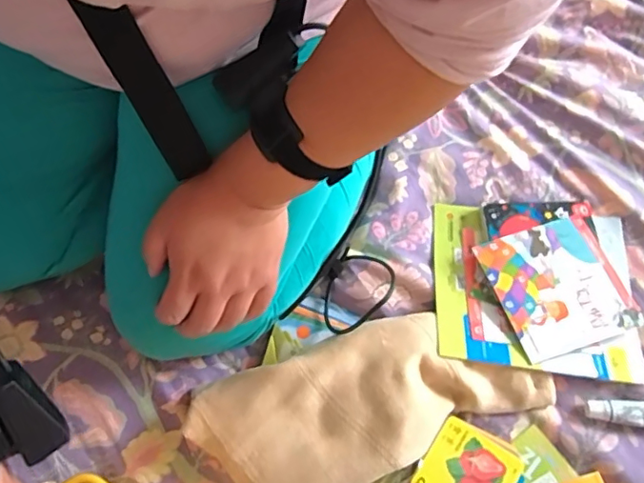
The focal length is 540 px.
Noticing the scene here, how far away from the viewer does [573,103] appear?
68.0 cm

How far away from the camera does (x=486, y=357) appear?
0.553m

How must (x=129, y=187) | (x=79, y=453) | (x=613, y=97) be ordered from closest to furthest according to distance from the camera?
(x=129, y=187) < (x=79, y=453) < (x=613, y=97)

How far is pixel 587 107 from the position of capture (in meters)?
0.680

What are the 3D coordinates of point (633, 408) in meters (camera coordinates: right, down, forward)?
(0.306, 0.163, 0.544)

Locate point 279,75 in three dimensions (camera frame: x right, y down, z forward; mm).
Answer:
(-30, -118, 378)

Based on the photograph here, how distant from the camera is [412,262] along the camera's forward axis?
1.982ft

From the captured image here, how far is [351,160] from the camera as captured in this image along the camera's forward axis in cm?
35.5

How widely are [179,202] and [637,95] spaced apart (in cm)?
60.1

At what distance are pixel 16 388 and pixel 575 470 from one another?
0.497 m

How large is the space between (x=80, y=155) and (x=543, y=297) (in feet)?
1.617

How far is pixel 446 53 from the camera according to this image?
0.897 feet

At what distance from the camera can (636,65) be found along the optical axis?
702 mm

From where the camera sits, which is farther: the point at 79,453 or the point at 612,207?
the point at 612,207

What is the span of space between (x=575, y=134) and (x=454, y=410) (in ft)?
1.204

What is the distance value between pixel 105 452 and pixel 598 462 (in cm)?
48.2

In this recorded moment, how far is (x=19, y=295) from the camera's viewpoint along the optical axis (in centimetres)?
60.3

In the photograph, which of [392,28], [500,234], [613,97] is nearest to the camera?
[392,28]

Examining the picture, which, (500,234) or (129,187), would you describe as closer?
(129,187)

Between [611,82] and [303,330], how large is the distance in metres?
0.507

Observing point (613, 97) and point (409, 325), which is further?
point (613, 97)

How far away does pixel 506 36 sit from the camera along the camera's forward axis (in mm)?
261

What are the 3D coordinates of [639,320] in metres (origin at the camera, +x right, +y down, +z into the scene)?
(0.330, 0.082, 0.572)
